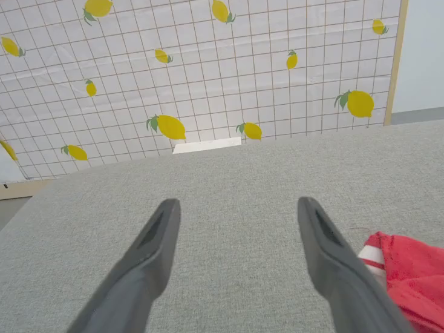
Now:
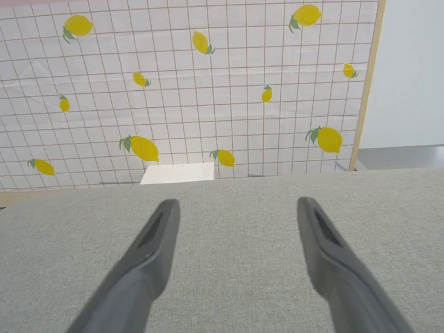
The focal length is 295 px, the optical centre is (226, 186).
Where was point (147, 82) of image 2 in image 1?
[170, 58]
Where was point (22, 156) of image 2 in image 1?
[55, 143]
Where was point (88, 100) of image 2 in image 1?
[113, 82]
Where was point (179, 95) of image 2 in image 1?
[202, 69]
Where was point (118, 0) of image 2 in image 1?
out of view
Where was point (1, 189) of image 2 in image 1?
[38, 177]
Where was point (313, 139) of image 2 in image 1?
[343, 104]
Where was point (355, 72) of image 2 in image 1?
[386, 28]
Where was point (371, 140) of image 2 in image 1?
[403, 101]
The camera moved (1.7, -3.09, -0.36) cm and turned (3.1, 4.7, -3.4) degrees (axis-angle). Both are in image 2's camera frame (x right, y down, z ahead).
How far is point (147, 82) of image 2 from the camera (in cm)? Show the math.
Same point in image 1: (170, 58)
Lens distortion: small
Without the rotation = (170, 58) rotated by (-3.1, -4.7, 3.4) degrees = (153, 71)
Parallax in y = 71 − 82 = -11 px
Pixels from centre = 71 − 186 = -115 px
Depth = (focal length × move down − pixels from centre × move ahead) / parallax = (295 × (-3.09) − (-115) × (-0.36)) / (-11) = (-911.55 − 41.4) / (-11) = -952.95 / (-11) = 86.6 cm
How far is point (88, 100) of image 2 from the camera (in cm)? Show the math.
Same point in image 1: (113, 82)
Lens distortion: small
Without the rotation = (113, 82) rotated by (-3.1, -4.7, 3.4) degrees = (93, 89)
Parallax in y = 89 − 100 = -11 px
Pixels from centre = 89 − 186 = -97 px
Depth = (focal length × move down − pixels from centre × move ahead) / parallax = (295 × (-3.09) − (-97) × (-0.36)) / (-11) = (-911.55 − 34.92) / (-11) = -946.47 / (-11) = 86.0 cm
